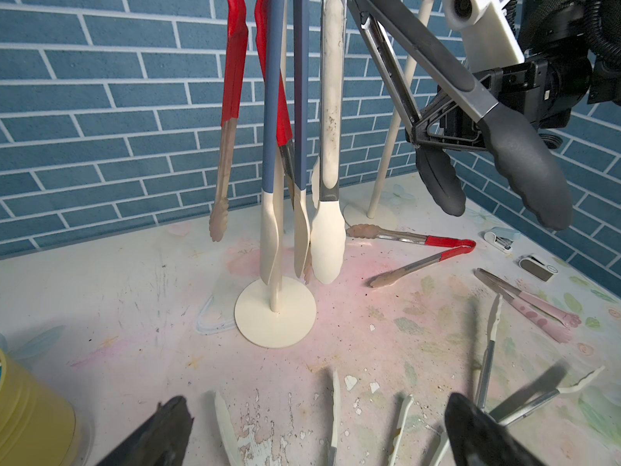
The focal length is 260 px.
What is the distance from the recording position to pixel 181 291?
458 millimetres

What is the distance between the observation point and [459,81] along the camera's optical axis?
0.188m

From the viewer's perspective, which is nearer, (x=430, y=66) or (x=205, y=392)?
(x=430, y=66)

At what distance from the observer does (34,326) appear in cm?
39.3

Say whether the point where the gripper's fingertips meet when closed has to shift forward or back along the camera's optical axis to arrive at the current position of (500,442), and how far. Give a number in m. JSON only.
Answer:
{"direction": "back", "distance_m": 0.029}

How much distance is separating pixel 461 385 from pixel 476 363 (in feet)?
0.172

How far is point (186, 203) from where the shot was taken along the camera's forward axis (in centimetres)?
63.0

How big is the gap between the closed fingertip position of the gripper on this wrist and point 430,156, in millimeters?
221

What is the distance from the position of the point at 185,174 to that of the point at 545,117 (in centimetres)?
60.3

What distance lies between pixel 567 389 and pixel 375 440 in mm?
274

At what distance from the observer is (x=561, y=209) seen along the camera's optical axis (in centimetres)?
16.8

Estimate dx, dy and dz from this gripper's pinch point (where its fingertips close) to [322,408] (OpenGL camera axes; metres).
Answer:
(0.014, -0.167, -0.248)

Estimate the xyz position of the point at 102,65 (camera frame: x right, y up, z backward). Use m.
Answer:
(-0.329, 0.247, -0.437)

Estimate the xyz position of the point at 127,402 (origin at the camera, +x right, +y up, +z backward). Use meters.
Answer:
(-0.235, -0.204, -0.327)

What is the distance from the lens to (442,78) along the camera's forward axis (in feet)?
0.625

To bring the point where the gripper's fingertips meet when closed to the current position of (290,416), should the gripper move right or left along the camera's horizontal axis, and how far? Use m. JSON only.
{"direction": "left", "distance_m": 0.028}

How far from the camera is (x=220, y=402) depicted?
33.3 cm

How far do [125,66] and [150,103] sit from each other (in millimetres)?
56

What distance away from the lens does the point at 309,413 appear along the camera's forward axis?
0.333m

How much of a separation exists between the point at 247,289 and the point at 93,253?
0.302 meters

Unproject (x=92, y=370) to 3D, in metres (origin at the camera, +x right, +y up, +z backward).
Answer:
(-0.298, -0.176, -0.353)

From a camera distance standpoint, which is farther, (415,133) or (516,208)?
(516,208)

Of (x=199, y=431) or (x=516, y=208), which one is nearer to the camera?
(x=199, y=431)

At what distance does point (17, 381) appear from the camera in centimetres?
21.9

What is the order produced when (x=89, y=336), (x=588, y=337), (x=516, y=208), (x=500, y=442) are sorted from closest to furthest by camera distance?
(x=500, y=442), (x=89, y=336), (x=588, y=337), (x=516, y=208)

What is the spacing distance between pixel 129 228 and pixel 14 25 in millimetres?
337

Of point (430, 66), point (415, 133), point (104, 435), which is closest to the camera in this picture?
point (430, 66)
